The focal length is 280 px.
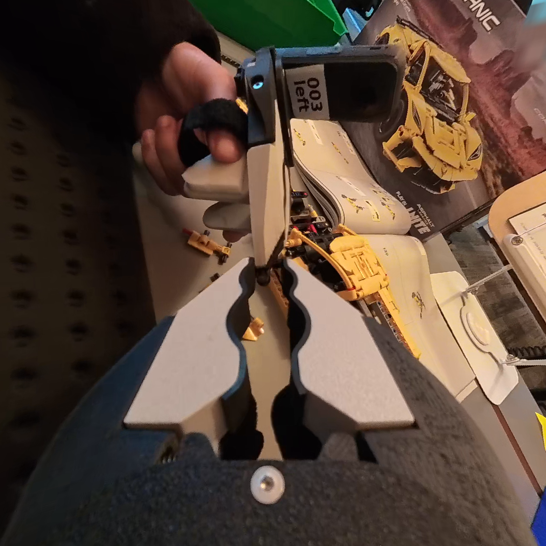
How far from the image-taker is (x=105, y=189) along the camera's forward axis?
0.709ft

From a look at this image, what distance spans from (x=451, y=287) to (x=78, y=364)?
1.877ft

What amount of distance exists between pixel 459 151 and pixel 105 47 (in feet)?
1.600

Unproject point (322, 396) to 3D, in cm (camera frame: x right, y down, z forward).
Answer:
(1.2, 3.1, 6.7)

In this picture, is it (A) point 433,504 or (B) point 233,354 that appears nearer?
(A) point 433,504

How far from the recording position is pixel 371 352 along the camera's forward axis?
3.14 inches

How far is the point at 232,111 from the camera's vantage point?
161 mm

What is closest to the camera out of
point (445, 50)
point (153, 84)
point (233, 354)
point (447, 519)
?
point (447, 519)

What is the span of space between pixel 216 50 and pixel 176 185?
0.369 feet

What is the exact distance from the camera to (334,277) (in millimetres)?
278

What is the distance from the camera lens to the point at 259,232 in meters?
0.145

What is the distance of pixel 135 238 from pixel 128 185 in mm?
51

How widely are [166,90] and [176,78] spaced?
16 millimetres

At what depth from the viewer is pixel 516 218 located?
0.393m

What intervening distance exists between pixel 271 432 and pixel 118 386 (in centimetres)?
18.0

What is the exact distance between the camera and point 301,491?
0.046 m

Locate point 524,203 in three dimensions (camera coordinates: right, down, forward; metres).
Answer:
(0.345, -0.092, 0.394)

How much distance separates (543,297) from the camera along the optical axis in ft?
1.169

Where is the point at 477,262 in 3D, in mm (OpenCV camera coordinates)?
(2027, -83, 2807)

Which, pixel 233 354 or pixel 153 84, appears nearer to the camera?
pixel 233 354

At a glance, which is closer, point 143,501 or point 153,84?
point 143,501

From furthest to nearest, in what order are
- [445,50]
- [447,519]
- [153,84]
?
[445,50] → [153,84] → [447,519]

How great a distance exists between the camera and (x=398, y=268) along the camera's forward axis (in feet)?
1.338
